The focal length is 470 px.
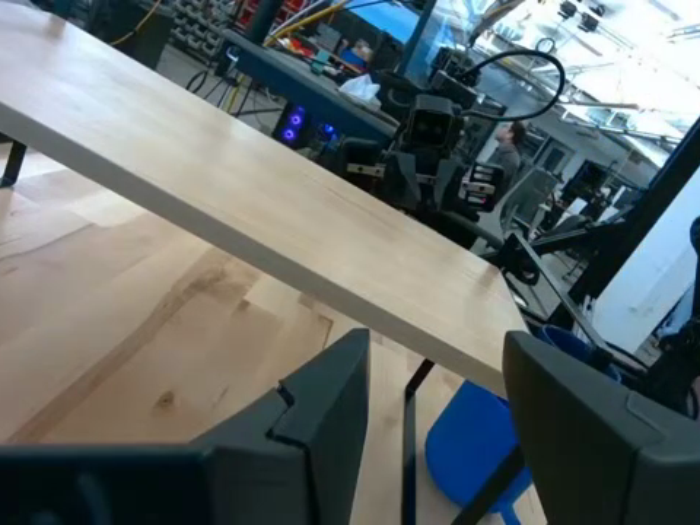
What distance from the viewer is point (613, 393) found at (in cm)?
7.0

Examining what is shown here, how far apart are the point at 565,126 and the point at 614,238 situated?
132.00 inches

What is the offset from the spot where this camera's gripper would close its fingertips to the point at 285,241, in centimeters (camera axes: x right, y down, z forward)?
(-6.0, -3.3, 18.9)

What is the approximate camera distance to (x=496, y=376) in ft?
0.922

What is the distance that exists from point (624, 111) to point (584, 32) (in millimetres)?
729

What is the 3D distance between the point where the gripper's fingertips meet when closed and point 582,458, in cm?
4.5

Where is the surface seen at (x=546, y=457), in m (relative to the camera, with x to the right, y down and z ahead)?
(0.034, 0.034, 0.079)

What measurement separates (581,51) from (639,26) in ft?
1.487

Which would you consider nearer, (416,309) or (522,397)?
(522,397)

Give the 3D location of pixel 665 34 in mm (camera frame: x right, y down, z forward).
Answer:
(2506, -1818, 3503)

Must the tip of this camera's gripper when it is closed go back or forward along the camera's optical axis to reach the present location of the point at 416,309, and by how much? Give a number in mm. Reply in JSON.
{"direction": "forward", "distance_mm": 195}

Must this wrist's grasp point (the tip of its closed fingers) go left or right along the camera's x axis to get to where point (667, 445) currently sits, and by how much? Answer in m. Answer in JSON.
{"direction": "right", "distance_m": 0.018}

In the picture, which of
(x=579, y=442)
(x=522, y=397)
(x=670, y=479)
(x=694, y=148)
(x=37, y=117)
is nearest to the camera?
(x=670, y=479)

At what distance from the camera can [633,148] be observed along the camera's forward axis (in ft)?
11.680

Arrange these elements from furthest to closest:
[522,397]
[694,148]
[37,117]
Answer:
[694,148]
[37,117]
[522,397]

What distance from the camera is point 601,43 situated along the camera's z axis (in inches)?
144.75

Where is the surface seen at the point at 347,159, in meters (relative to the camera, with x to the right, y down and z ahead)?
(-0.002, -0.157, 0.726)

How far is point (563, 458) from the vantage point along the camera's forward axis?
0.237ft

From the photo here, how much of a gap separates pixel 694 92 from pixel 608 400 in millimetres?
4685

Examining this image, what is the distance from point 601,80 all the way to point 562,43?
1.514 ft

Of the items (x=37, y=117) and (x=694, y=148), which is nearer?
(x=37, y=117)

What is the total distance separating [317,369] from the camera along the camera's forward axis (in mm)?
84

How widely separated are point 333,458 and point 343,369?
1.6cm

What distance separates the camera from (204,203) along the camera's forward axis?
281mm

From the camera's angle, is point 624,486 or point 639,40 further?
point 639,40

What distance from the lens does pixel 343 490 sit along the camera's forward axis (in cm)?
7.9

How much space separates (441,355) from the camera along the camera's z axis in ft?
0.923
